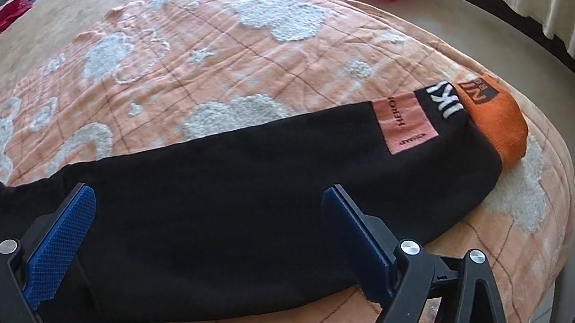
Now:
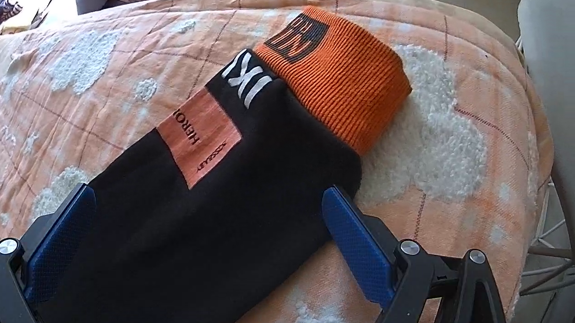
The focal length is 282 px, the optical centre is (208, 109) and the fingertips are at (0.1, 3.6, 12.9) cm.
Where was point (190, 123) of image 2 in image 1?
[399, 111]
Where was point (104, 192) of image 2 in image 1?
[319, 130]
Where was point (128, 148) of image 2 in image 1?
[342, 105]
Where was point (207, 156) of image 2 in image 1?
[408, 137]
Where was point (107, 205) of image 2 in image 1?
[321, 140]
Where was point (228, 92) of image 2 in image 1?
[430, 104]
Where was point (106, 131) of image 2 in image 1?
[317, 83]
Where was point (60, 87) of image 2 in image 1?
[251, 24]
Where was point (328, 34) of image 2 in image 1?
[497, 96]
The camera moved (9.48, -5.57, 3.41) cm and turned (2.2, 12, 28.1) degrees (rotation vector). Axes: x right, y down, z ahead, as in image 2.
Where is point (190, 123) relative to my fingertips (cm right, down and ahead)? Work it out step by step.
In image 1: (399, 111)
Lens distortion: too large to triangulate
Depth by eye ≈ 15.4 cm
Right of the camera = (x − centre x) × depth ÷ focal length = (190 − 208) × 15.4 ÷ 282 = -1.0 cm
Down from the camera = (y − centre y) × depth ÷ focal length = (123 − 109) × 15.4 ÷ 282 = 0.8 cm
From the fingertips = (right, down, depth) − fingertips = (-1.0, 0.8, 15.4) − (0.1, 3.6, 12.9) = (-1.1, -2.8, 2.5) cm
Between the fingers? no
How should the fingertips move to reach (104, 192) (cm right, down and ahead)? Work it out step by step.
In image 1: (319, 130)
Lens distortion: too large to triangulate
Depth by eye ≈ 14.8 cm
Right of the camera ≈ -5.9 cm
Down from the camera ≈ 4.7 cm
From the fingertips = (right, down, depth) − fingertips = (-5.9, 4.7, 14.8) − (0.1, 3.6, 12.9) = (-6.0, 1.1, 1.9) cm
Between the fingers? no
